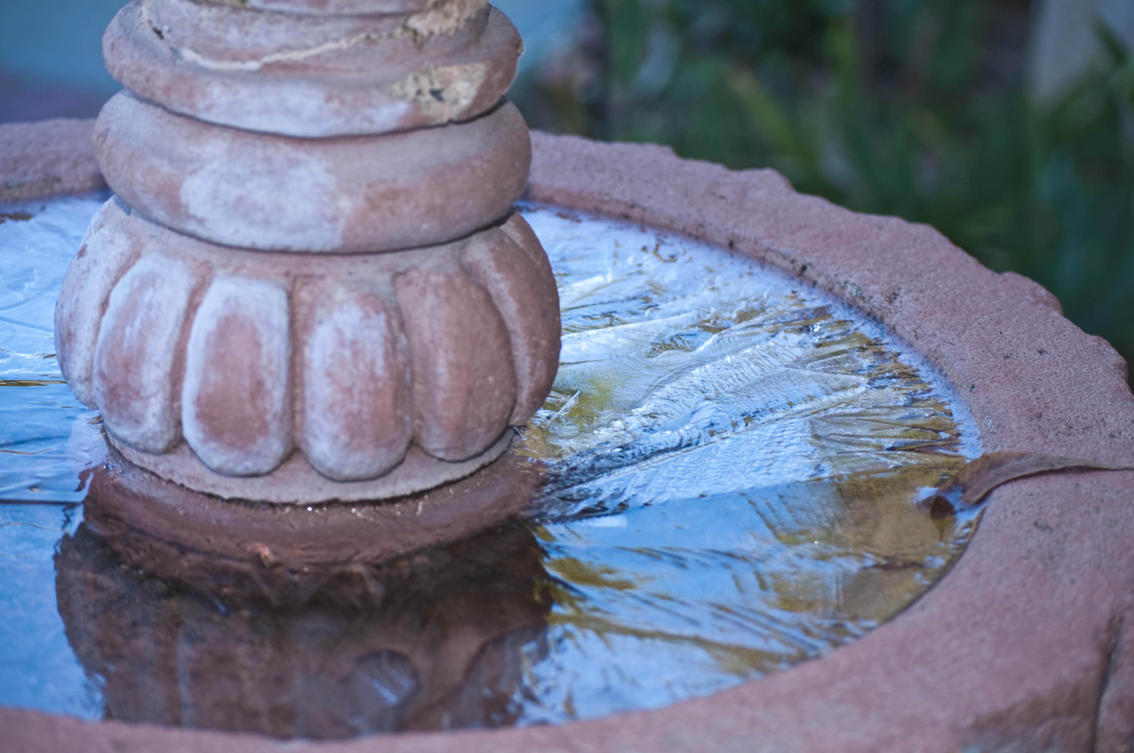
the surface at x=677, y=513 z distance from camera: 94.6 cm.
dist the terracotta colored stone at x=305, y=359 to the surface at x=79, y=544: 15.0 cm.
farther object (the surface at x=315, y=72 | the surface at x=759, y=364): The surface at x=759, y=364.
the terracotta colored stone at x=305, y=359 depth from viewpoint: 87.6 cm.
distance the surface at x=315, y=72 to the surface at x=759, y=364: 37.2 cm.
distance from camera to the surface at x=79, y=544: 90.5 cm.
